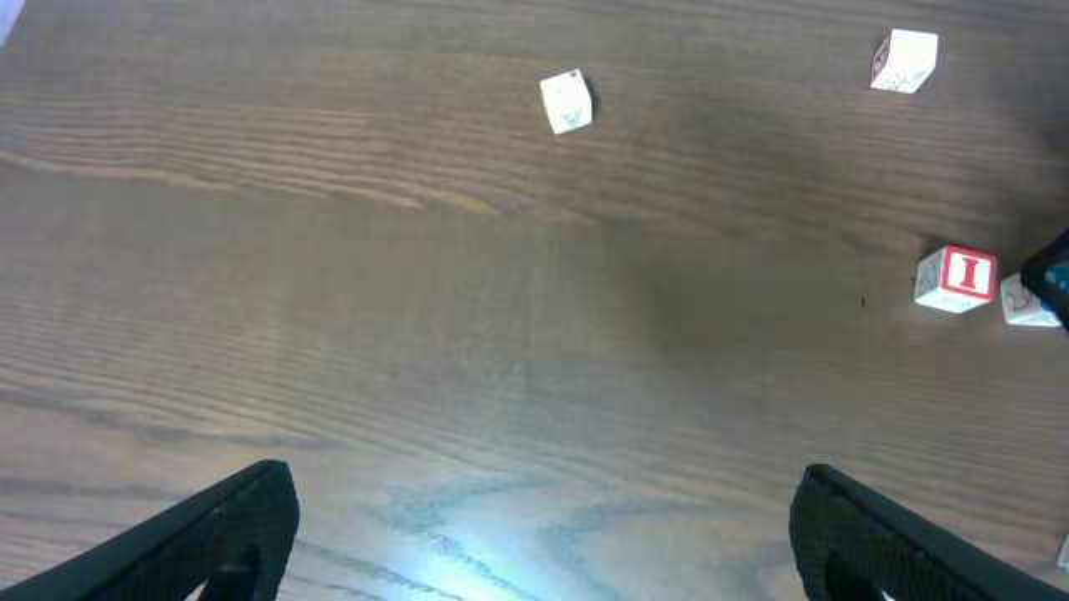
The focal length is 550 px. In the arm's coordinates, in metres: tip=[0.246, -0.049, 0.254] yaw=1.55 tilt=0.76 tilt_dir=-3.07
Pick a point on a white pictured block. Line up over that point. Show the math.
White pictured block: at (1026, 311)
Where the gripper would land: (571, 476)
Error right in the picture ~ 0.288 m
Error up in the picture ~ 0.102 m
Picture right, in the arm's axes = (cos(yaw), sin(yaw)) = (cos(1.55), sin(1.55)) = (0.021, 1.000)
Picture up, in the arm's axes = (-sin(yaw), cos(yaw)) = (-1.000, 0.021)
Move = error right * picture right + error up * picture up = 0.288 * (0.021, 1.000) + 0.102 * (-1.000, 0.021) = (-0.096, 0.290) m
New position = tip + move = (0.246, -0.049) + (-0.096, 0.290) = (0.150, 0.241) m
Distance to move = sqrt((-0.096)**2 + 0.290**2) = 0.305 m
Already lined up (within 0.02 m)? 0.305 >= 0.02, so no
